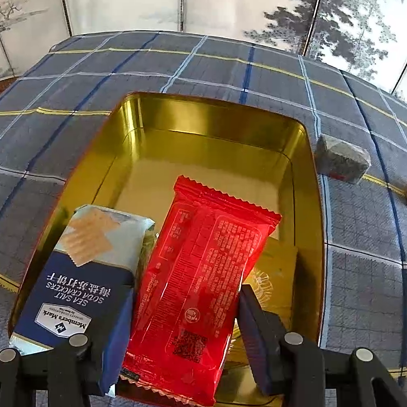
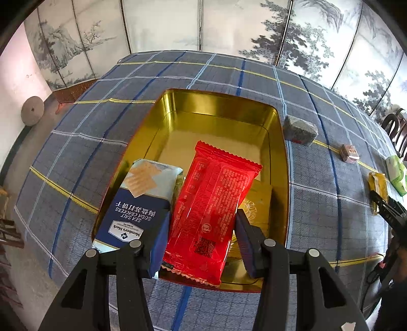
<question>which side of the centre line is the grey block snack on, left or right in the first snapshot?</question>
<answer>right</answer>
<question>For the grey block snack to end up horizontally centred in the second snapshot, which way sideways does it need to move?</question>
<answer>left</answer>
